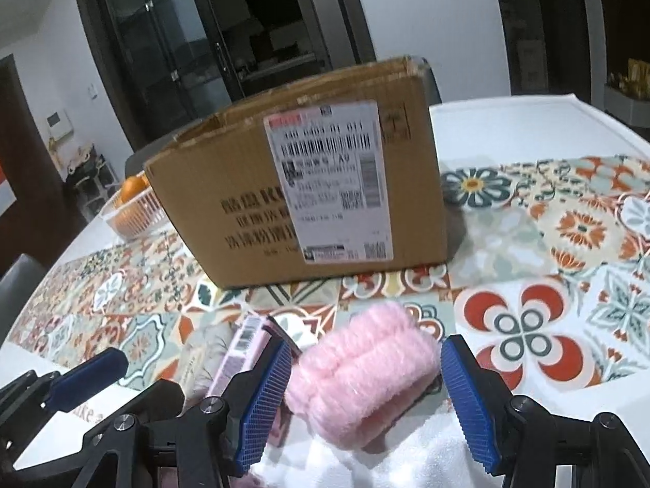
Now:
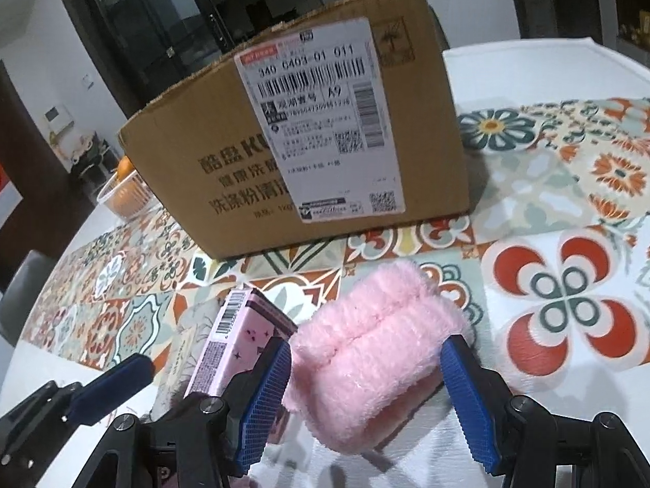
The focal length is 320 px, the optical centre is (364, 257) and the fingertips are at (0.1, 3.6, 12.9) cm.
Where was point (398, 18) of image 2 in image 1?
[401, 104]
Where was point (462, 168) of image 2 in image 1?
[443, 225]
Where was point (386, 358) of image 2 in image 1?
[377, 372]
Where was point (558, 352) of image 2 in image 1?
[514, 376]
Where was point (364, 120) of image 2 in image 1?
[365, 184]
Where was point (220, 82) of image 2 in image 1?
[250, 139]
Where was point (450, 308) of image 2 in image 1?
[427, 339]
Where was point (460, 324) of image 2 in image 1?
[434, 350]
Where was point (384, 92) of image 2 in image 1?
[384, 163]
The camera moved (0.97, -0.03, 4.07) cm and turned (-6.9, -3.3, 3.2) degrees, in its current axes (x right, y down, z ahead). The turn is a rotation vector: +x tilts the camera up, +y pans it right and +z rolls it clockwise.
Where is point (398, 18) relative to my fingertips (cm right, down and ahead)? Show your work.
Match in image 1: (401, 104)
Lens distortion: too large to triangulate
Depth by eye ≈ 11.8 cm
Right of the camera ≈ 1.6 cm
Down from the camera ≈ -11.2 cm
From the fingertips = (right, down, depth) − fingertips = (1.6, -11.2, 11.8) − (0.1, 3.6, 12.9) = (1.5, -14.8, -1.1) cm
Between the fingers? no
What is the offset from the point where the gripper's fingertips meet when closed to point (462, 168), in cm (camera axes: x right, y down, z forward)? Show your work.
Match in image 1: (443, 225)
Lens distortion: too large to triangulate
Depth by eye ≈ 18.2 cm
Right of the camera ≈ 5.9 cm
Down from the camera ≈ -5.4 cm
From the fingertips = (right, down, depth) − fingertips = (5.9, -5.4, 18.2) − (0.1, 3.6, 12.9) = (5.8, -9.0, 5.3) cm
Between the fingers? no
